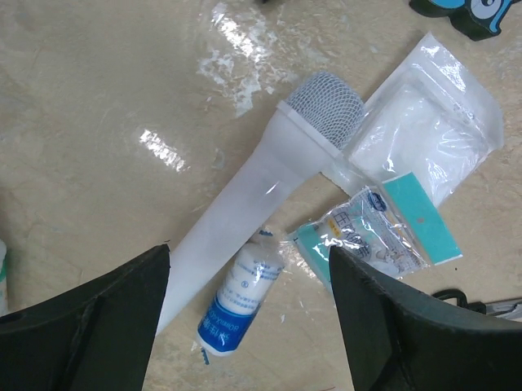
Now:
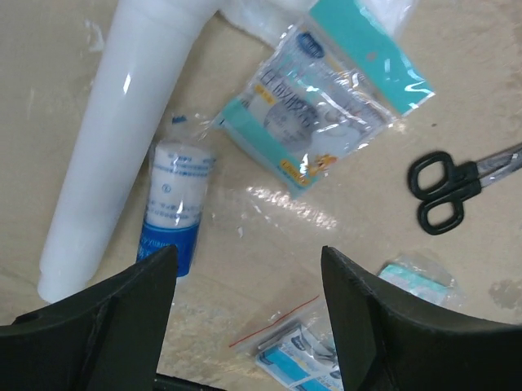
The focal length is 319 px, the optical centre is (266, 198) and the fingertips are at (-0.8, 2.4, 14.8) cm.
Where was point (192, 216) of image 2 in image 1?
[252, 307]
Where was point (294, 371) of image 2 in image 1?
out of view
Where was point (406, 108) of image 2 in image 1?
[438, 260]
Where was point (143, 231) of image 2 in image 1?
[212, 307]
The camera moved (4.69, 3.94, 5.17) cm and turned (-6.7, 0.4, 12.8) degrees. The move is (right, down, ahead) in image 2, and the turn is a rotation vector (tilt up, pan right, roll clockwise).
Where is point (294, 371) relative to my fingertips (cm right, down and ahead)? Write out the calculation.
Match in image 1: out of view, so can't triangulate
Depth by eye: about 25.2 cm
Right of the camera: about 2.2 cm
Down from the camera: about 13.9 cm
Offset = (right, down, depth) - fingertips = (2.2, 13.9, 25.2) - (-0.8, 2.4, 14.8) = (3.0, 11.5, 10.4) cm
Between the fingers? no
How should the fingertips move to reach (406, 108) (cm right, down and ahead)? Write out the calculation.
Match in image 1: (438, 260)
Lens distortion: small
Without the rotation = (438, 260) rotated by (6.7, -0.4, -12.8) degrees = (439, 183)
Disparity in y = 183 - 108 = 75 px
Pixels from centre = 183 - 198 = -15 px
Depth = (focal length * move down - pixels from centre * move ahead) / disparity = (319 * 3.94 - (-15) * 5.17) / 75 = (1256.86 - (-77.55)) / 75 = 1334.41 / 75 = 17.8 cm
Right of the camera = (x - centre x) * depth / focal length = (406 - 266) * 17.8 / 319 = 7.8 cm
Down from the camera = (y - centre y) * depth / focal length = (108 - 198) * 17.8 / 319 = -5.0 cm
Offset = (right, down, depth) - fingertips = (7.8, -5.0, 17.8) - (-0.8, 2.4, 14.8) = (8.6, -7.4, 3.0) cm
Between the fingers? no
